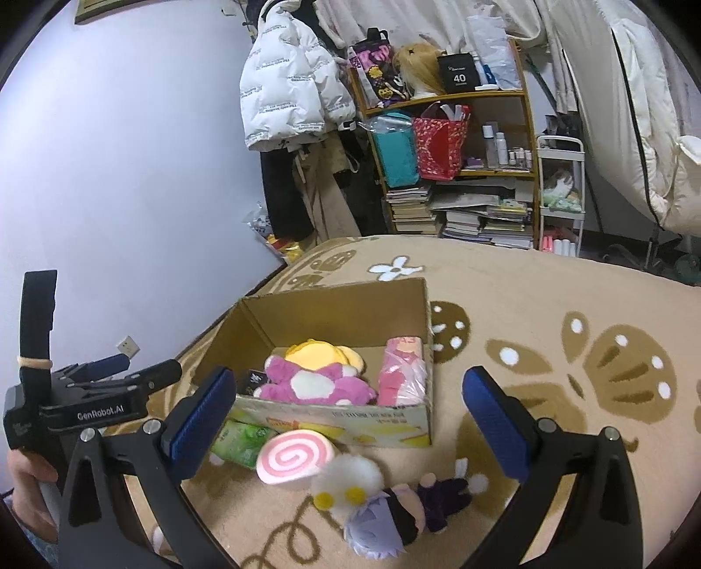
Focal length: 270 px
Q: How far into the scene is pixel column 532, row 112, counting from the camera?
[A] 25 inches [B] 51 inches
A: A
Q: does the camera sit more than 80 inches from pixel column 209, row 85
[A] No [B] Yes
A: A
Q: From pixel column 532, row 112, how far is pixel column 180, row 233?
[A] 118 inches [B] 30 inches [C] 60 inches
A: C
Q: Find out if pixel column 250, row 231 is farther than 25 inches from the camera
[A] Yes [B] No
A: A
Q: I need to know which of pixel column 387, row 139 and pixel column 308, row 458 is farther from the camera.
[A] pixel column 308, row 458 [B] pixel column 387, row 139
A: B
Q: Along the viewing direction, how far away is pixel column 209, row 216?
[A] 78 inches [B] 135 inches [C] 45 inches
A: C
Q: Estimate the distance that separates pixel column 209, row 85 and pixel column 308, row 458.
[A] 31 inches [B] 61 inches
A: B
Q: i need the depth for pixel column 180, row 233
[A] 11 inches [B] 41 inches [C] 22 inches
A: B
